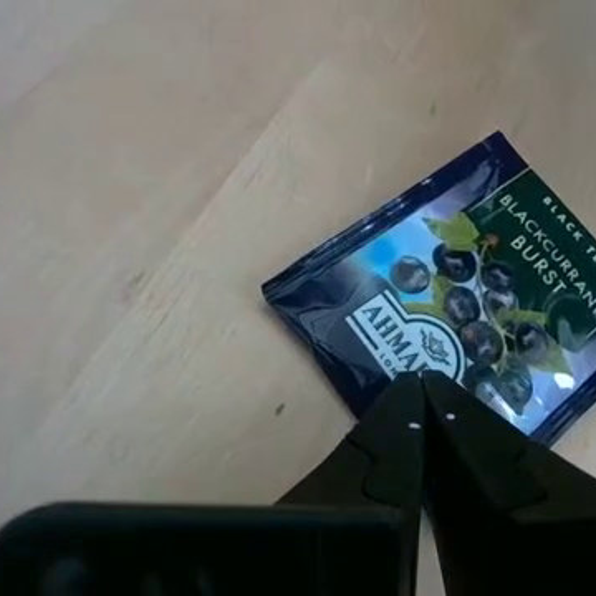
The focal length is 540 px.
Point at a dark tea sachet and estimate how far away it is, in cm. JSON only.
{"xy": [467, 287], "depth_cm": 11.4}
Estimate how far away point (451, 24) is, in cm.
15.3
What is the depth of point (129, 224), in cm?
10.6
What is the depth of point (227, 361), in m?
0.100
